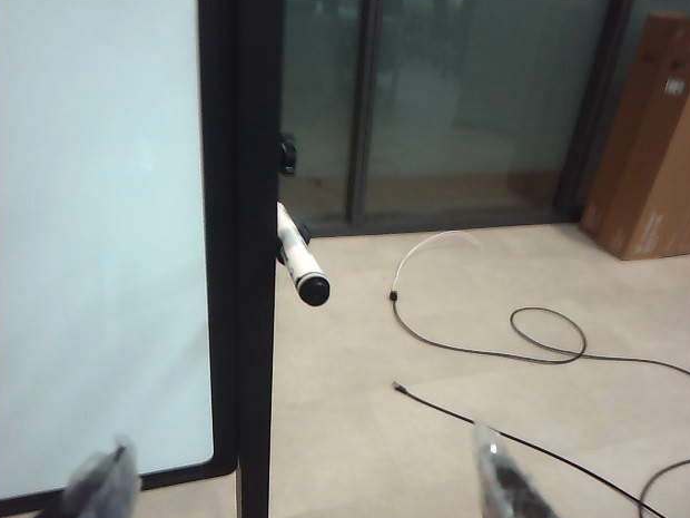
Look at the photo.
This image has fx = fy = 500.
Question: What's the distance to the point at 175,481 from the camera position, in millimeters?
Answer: roughly 341 millimeters

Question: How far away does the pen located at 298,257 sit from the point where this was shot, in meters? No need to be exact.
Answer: roughly 0.25 meters

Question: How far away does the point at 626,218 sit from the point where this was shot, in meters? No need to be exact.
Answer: roughly 2.14 meters

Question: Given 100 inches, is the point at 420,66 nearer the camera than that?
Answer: yep

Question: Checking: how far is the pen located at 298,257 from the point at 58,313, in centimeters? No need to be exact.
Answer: roughly 13 centimeters

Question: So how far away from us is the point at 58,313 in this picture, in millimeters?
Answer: roughly 268 millimeters

